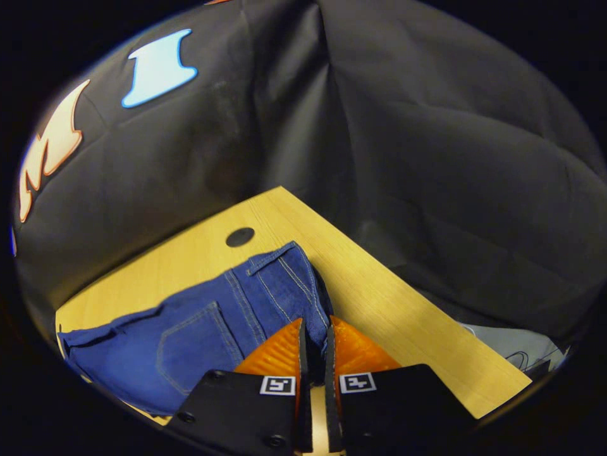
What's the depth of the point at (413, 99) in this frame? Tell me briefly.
From where the picture was taken, the point at (413, 99) is about 14.4 inches away.
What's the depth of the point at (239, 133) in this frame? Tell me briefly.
From where the picture was taken, the point at (239, 133) is about 14.7 inches away.
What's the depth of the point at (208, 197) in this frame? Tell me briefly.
From where the picture was taken, the point at (208, 197) is about 16.3 inches away.
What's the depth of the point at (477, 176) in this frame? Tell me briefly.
From where the picture was taken, the point at (477, 176) is about 13.6 inches away.
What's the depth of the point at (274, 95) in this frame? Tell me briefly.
From where the picture was taken, the point at (274, 95) is about 14.1 inches away.
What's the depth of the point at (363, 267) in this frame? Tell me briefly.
From where the picture was taken, the point at (363, 267) is about 9.4 inches away.
